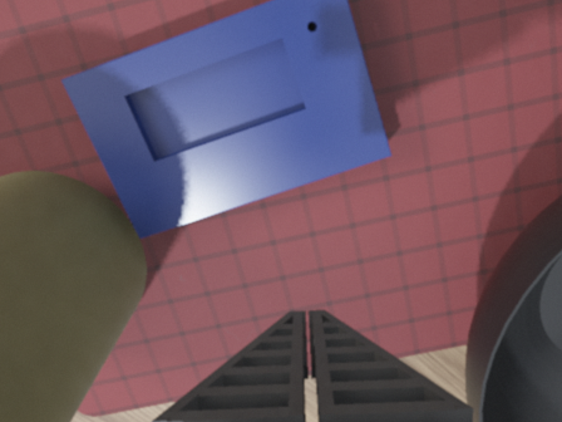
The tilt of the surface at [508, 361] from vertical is 55 deg.
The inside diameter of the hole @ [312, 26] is 0.2 in.
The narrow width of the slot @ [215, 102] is 1.3 in.
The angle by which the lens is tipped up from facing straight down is 20 deg.
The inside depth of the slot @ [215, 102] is 0.3 in.
